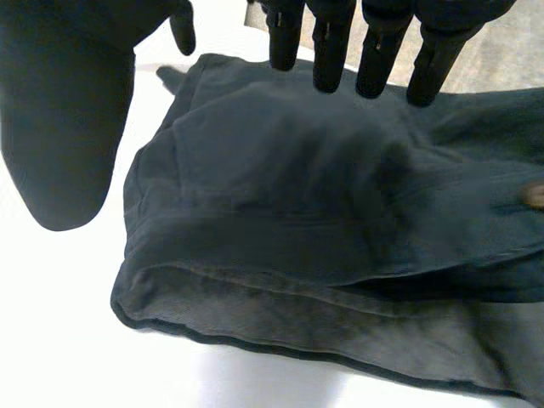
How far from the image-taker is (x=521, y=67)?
22.35 inches

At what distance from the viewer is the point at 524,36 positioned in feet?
1.816

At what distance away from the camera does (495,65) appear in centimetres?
59.1

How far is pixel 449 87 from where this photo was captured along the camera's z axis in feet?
2.122

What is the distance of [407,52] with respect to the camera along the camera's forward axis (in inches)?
26.73

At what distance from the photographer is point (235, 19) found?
0.889 m
